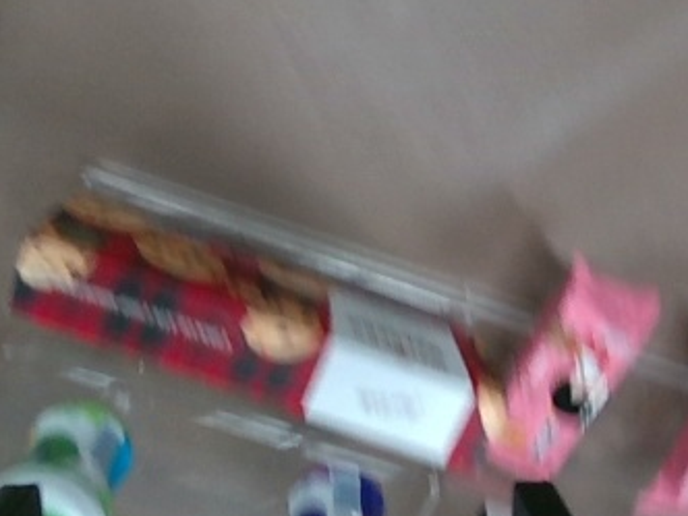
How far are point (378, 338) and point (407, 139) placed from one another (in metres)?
0.129

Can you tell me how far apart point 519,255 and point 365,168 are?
0.109 metres

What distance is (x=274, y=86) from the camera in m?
0.453

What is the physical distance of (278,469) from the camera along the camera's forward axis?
20.20 inches

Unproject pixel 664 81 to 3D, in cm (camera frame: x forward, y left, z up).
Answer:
(46.7, -18.9, 10.4)

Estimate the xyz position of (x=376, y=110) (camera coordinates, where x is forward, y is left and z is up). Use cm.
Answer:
(46.0, -1.9, 8.6)

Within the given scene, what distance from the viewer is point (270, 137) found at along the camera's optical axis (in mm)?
460

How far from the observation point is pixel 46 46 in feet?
1.440

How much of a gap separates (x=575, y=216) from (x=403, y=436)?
18.4 cm

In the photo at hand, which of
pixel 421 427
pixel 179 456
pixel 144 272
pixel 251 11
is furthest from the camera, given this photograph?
pixel 179 456

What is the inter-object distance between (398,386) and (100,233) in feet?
0.539

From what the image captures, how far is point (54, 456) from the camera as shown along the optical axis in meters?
0.359

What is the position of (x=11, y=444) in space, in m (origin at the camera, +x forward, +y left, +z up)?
(0.498, 0.206, -0.116)

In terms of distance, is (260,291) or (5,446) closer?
(260,291)

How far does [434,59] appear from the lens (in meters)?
0.455

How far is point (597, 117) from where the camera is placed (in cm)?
47.0

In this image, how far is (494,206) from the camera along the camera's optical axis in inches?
18.88

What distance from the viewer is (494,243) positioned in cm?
48.6

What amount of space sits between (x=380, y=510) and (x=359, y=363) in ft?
0.260

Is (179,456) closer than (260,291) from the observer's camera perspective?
No

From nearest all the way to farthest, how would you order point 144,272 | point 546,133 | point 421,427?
1. point 144,272
2. point 421,427
3. point 546,133

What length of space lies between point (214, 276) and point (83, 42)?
0.159m
